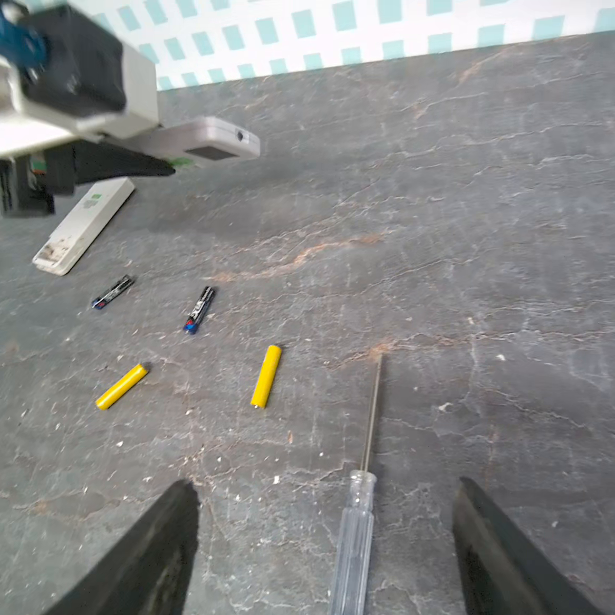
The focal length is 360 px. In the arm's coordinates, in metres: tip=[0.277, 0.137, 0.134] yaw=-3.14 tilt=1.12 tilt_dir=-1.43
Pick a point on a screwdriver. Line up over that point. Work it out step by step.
Screwdriver: pixel (355, 521)
Spot straight below the gripper: (384, 543)
Gap right in the picture ≈ -0.015 m
Gap up in the picture ≈ 0.009 m
Picture right, in the arm's axes = (cos(yaw), sin(yaw)) = (cos(-3.14), sin(-3.14)) = (-1.000, -0.002)
Picture up, in the arm's axes = (-sin(yaw), cos(yaw)) = (0.002, -1.000)
Move = gap right × picture right + gap up × picture up = -0.015 × (-1.000, -0.002) + 0.009 × (0.002, -1.000) = (0.015, -0.009) m
Goal = tip + move = (0.277, 0.137) + (0.015, -0.009) = (0.292, 0.128) m
Length of the move = √(0.015² + (-0.009)²) = 0.017 m
Lined up to begin with (within 0.02 m)? 0.017 < 0.02, so yes
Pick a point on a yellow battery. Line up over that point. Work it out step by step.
Yellow battery: pixel (267, 372)
Spot straight below the gripper: (384, 543)
Gap right in the picture ≈ -0.073 m
Gap up in the picture ≈ 0.099 m
Picture right, in the arm's axes = (cos(yaw), sin(yaw)) = (cos(-3.14), sin(-3.14)) = (-1.000, -0.002)
Picture up, in the arm's axes = (-sin(yaw), cos(yaw)) = (0.002, -1.000)
Move = gap right × picture right + gap up × picture up = -0.073 × (-1.000, -0.002) + 0.099 × (0.002, -1.000) = (0.073, -0.099) m
Goal = tip + move = (0.277, 0.137) + (0.073, -0.099) = (0.350, 0.038) m
Length of the move = √(0.073² + (-0.099)²) = 0.123 m
Lined up to begin with (within 0.02 m)? 0.123 ≥ 0.02, so no
